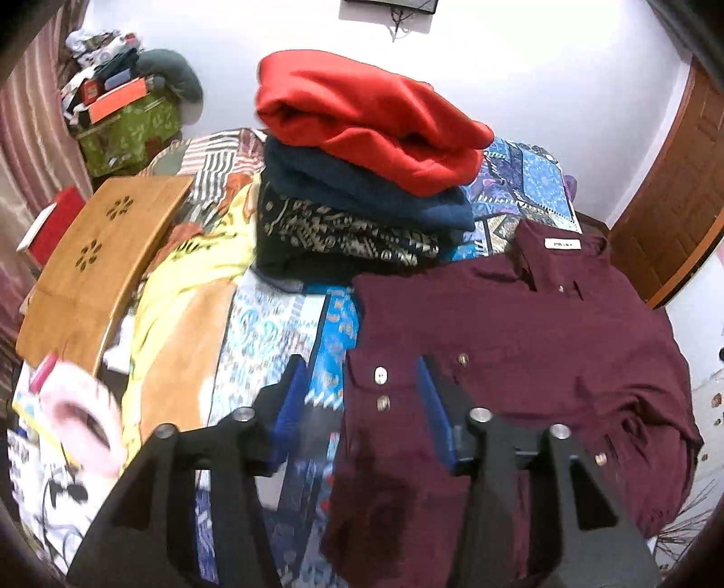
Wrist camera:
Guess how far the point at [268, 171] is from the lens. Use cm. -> 23.6 cm
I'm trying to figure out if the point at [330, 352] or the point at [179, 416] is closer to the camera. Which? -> the point at [179, 416]
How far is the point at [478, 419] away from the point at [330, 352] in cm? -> 23.5 cm
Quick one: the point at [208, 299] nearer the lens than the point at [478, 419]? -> no
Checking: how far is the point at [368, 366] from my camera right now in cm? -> 27.1 cm
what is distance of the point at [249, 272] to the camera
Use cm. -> 32.9 cm
